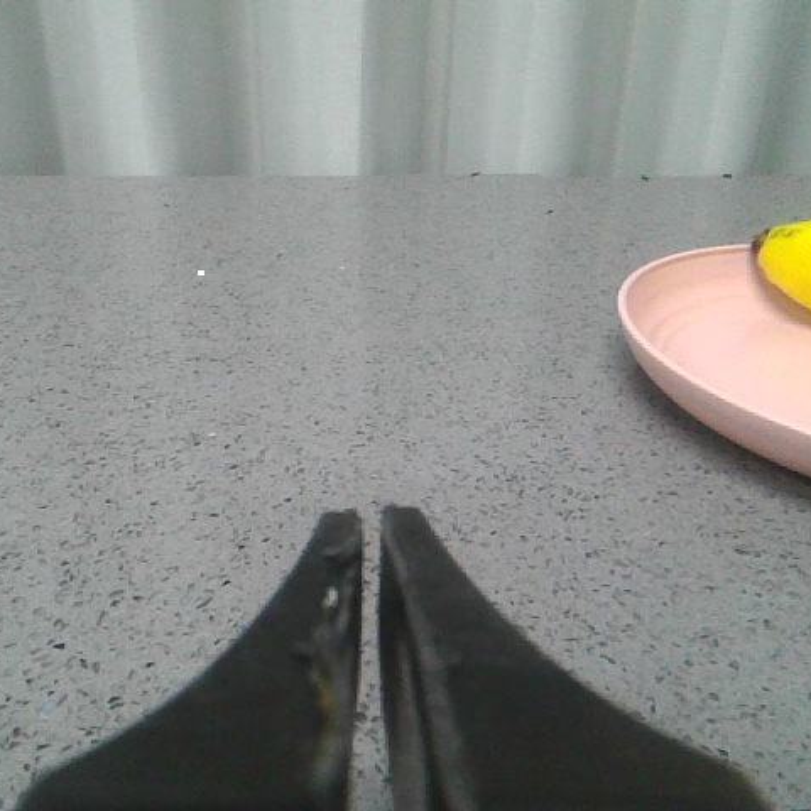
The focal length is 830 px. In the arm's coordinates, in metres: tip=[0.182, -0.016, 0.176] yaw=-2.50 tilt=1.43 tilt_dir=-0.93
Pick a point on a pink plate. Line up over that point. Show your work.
Pink plate: at (778, 379)
Where the gripper would land: below the image
Gap right in the image ≈ 0.164 m
Gap up in the image ≈ 0.196 m
Image right, in the arm's axes = (cos(yaw), sin(yaw)) = (cos(-2.50), sin(-2.50)) = (-0.801, -0.598)
Image up, in the arm's axes = (-sin(yaw), cos(yaw)) = (0.598, -0.801)
Move = gap right × image right + gap up × image up = 0.164 × (-0.801, -0.598) + 0.196 × (0.598, -0.801) = (-0.014, -0.255) m
Target = tip + move = (0.182, -0.016) + (-0.014, -0.255) = (0.168, -0.271) m
Length of the move = √((-0.014)² + (-0.255)²) = 0.255 m
Lined up before moving (within 0.02 m)? 0.255 ≥ 0.02, so no
